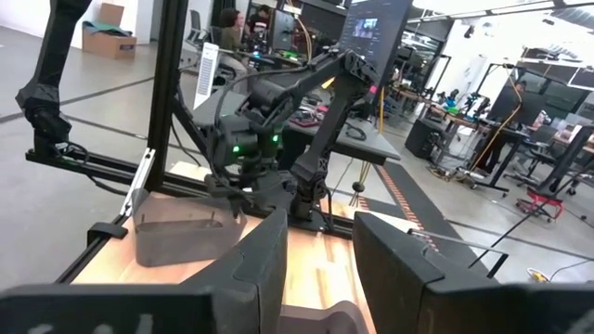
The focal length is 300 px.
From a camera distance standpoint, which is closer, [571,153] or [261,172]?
[261,172]

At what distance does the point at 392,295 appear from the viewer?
75 mm

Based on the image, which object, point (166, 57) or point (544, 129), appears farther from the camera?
point (544, 129)

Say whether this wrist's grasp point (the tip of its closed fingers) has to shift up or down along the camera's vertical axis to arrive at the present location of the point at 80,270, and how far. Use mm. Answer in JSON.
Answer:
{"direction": "down", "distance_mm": 141}

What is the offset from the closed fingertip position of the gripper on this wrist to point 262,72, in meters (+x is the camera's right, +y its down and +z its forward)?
(-0.067, -0.183, 0.407)

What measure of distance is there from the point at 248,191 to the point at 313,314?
23.2 cm

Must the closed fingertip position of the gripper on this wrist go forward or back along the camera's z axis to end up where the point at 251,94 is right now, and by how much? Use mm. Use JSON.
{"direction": "forward", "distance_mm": 386}

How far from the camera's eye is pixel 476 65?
4694 millimetres

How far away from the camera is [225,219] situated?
2.252 feet

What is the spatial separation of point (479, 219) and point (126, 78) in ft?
15.500

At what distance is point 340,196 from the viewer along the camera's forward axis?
244.6 cm

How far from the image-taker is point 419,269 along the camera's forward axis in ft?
0.211

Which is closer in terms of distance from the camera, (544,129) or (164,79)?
(164,79)

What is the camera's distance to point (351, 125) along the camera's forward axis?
49.04 inches

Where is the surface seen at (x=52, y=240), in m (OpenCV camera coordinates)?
(-1.207, 0.358, 1.479)

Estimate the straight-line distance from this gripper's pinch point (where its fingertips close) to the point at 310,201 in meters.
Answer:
0.626

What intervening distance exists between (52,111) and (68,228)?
1.233 metres

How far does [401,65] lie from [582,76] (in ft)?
8.025

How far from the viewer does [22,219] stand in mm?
1546

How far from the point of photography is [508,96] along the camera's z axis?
361.4cm

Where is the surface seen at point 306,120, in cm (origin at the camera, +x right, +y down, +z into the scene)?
(4.3, -18.2, 112.6)

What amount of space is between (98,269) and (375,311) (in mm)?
533

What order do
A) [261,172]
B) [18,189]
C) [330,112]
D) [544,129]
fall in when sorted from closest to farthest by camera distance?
[261,172], [330,112], [18,189], [544,129]

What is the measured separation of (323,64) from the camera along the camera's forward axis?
0.549 meters

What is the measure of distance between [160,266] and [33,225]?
4.916 ft

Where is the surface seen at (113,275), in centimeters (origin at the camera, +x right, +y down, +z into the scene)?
(-29.1, 17.1, 47.8)

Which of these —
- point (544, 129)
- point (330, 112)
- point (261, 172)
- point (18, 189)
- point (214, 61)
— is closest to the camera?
point (261, 172)
